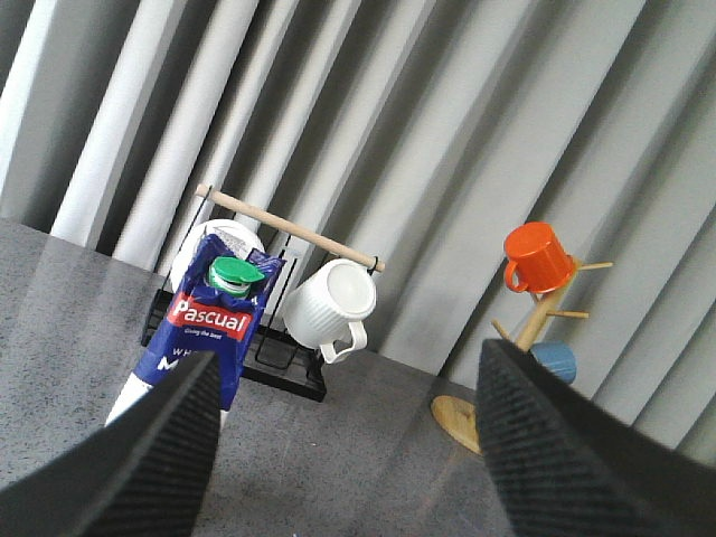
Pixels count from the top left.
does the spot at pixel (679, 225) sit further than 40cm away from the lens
Yes.

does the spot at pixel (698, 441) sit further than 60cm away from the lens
Yes.

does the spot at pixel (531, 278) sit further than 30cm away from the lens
Yes.

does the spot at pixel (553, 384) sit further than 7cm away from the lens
Yes.

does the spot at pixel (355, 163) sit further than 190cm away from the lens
No.

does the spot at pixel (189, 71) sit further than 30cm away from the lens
Yes.

